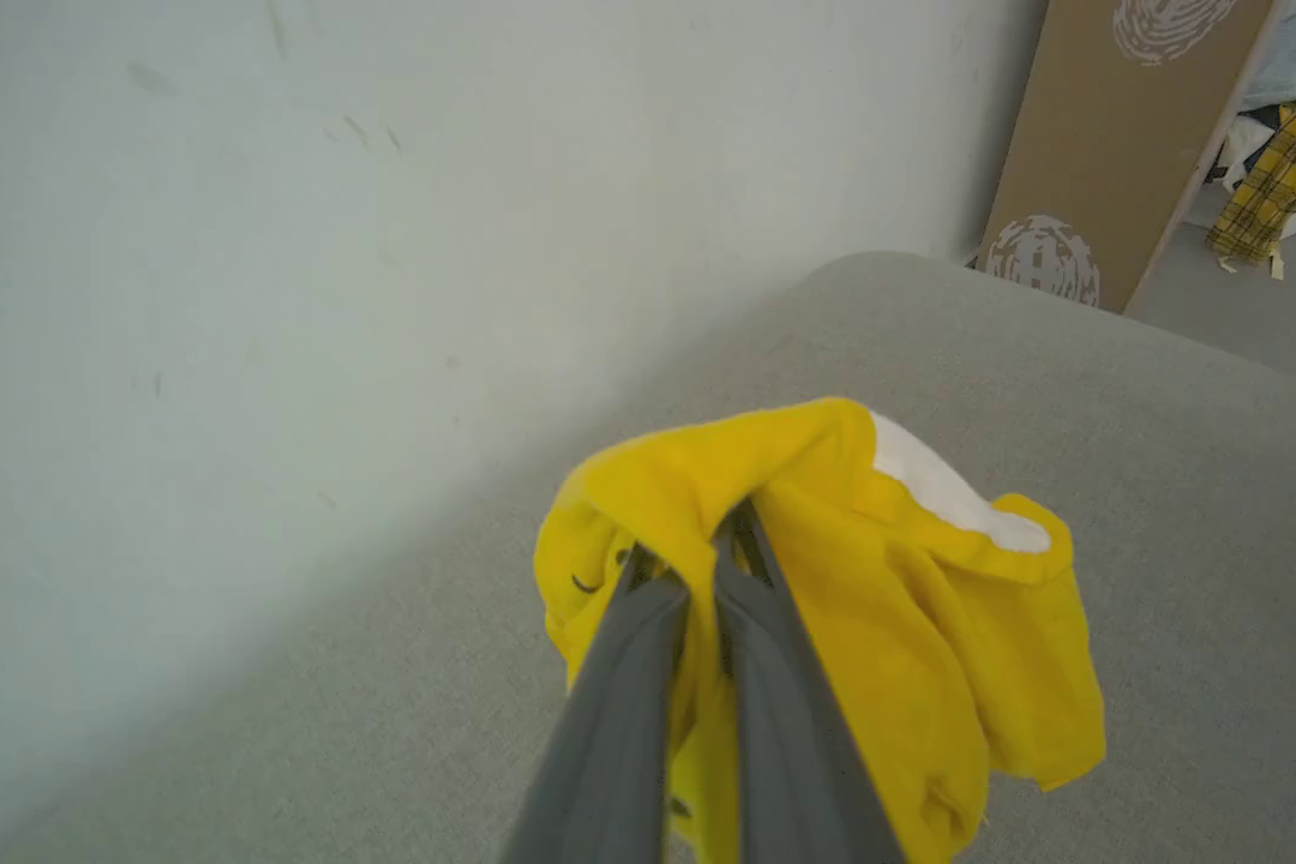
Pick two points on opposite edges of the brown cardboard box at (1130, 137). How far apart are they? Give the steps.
Real span ~ 24.7 cm
Opposite edges: (1022, 107), (1209, 160)
Span in pixels = sqrt((1209 - 1022)**2 + (160 - 107)**2) = 194 px
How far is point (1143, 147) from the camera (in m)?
0.733
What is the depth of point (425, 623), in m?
0.351
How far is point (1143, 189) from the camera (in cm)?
76.1
